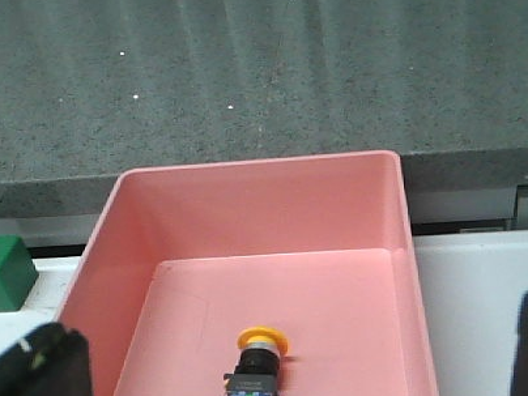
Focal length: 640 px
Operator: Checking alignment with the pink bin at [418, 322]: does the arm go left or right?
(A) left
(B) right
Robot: B
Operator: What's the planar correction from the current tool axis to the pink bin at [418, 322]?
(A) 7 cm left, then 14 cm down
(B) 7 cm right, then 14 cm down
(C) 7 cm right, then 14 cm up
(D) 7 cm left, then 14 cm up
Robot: B
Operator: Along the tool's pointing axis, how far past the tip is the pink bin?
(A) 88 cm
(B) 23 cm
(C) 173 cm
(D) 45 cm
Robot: B
